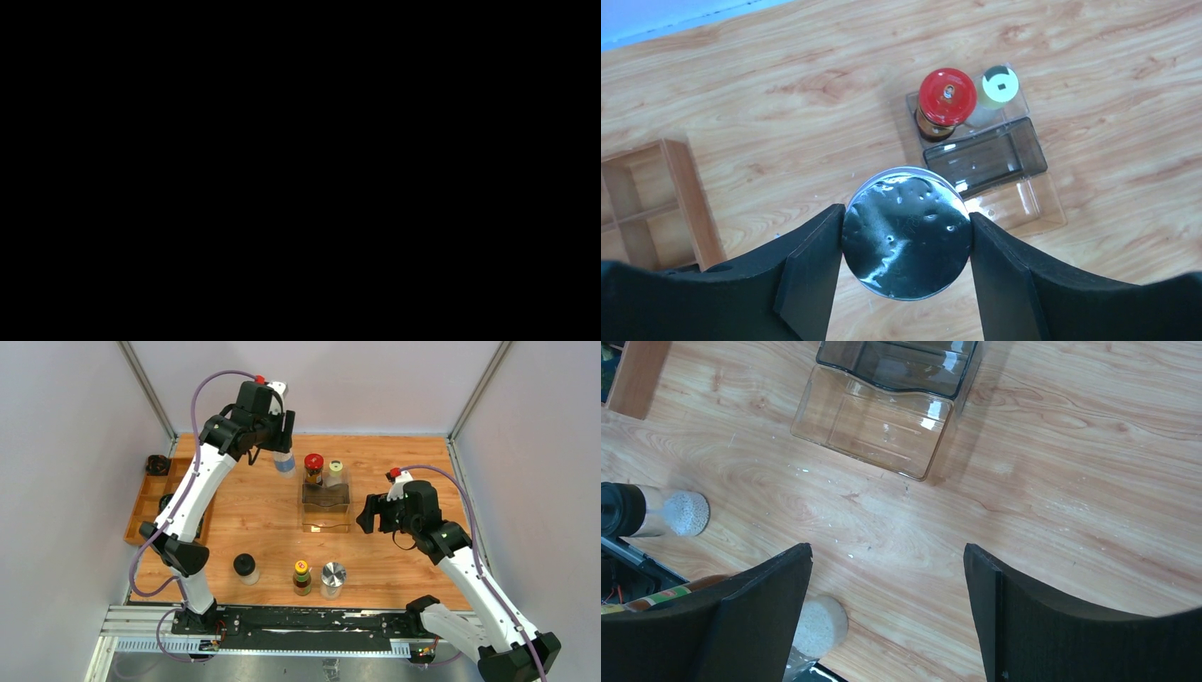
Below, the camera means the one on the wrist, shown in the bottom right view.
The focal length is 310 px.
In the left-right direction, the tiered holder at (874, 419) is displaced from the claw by 1.0 inches left.
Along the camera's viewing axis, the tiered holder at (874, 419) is 14.6 inches out.
